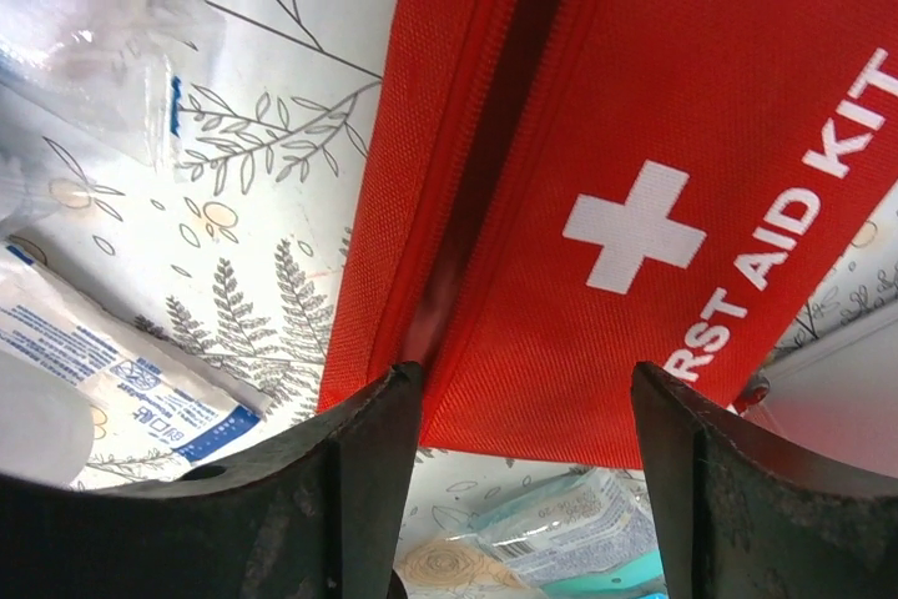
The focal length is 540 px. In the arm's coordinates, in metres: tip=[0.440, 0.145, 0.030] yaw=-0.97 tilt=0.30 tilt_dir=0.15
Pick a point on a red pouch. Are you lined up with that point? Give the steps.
Red pouch: at (642, 152)
Where the gripper would land: (523, 356)
Offset right in the image ≈ 0.029 m
Offset up in the image ≈ 0.058 m
Image right, in the arm's axes = (cos(yaw), sin(yaw)) = (cos(-0.97), sin(-0.97)) = (0.565, -0.825)
Image up, in the arm's axes = (-sin(yaw), cos(yaw)) = (0.825, 0.565)
Move = offset right * image right + offset up * image up = 0.029 * (0.565, -0.825) + 0.058 * (0.825, 0.565) = (0.064, 0.009) m
New position = tip + move = (0.440, 0.145) + (0.064, 0.009) = (0.504, 0.154) m
Distance to move = sqrt(0.064^2 + 0.009^2) = 0.065 m
Lined up (within 0.02 m)? 0.065 >= 0.02, so no
